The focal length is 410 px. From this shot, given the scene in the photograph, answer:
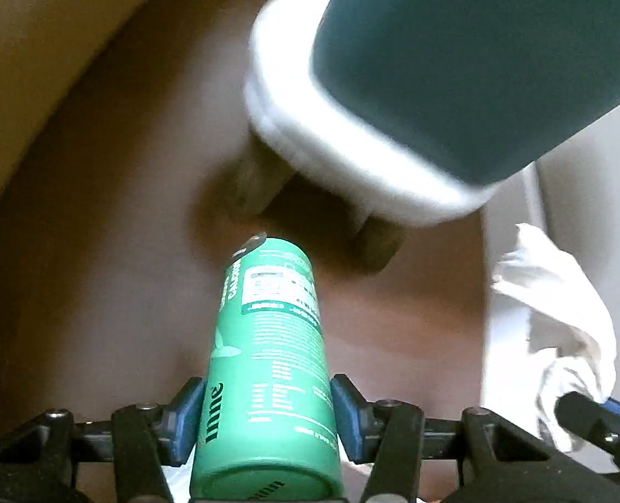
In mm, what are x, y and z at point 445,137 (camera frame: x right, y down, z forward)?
(88, -75, 248)

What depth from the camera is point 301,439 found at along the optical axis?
96 millimetres

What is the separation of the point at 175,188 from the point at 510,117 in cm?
30.0

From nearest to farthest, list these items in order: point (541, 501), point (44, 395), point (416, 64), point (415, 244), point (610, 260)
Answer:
point (541, 501) < point (416, 64) < point (44, 395) < point (610, 260) < point (415, 244)

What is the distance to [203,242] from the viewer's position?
371 millimetres

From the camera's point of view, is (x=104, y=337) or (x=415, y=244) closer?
(x=104, y=337)

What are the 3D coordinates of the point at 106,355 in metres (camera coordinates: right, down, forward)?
(-0.166, 0.084, 0.298)

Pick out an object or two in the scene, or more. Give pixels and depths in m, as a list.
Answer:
- green tube-shaped carton (272, 356): 0.120 m

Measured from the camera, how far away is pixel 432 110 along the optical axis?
235mm

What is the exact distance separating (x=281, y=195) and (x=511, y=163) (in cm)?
24.1

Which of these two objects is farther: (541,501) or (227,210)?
(227,210)

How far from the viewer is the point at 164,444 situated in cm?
8.8

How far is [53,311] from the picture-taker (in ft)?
0.95

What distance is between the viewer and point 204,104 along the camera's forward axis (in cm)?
43.2

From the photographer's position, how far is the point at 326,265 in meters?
0.42

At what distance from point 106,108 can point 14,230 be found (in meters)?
0.16

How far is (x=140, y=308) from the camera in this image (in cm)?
32.5

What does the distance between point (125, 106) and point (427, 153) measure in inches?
12.43
